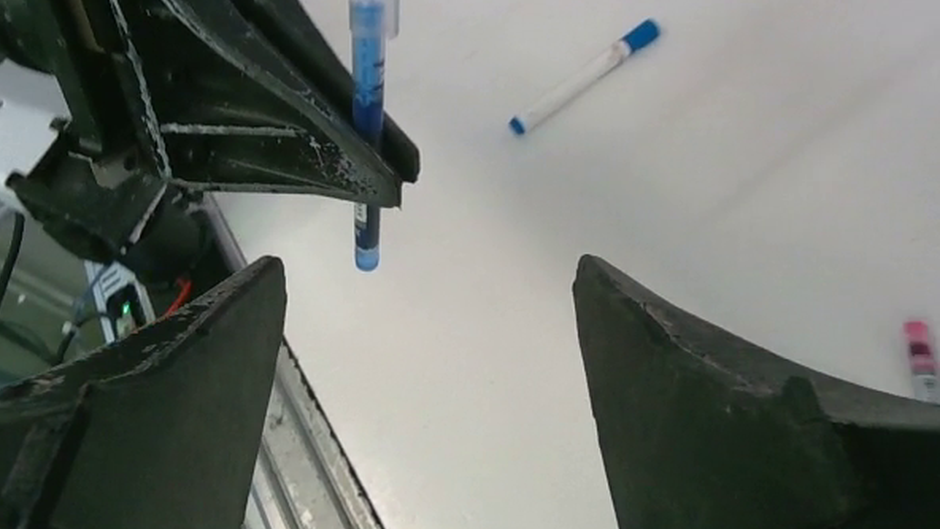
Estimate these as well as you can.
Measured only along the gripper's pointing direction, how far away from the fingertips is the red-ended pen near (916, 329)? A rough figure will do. 7 cm
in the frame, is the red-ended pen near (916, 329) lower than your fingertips yes
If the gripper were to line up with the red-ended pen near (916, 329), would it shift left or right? right
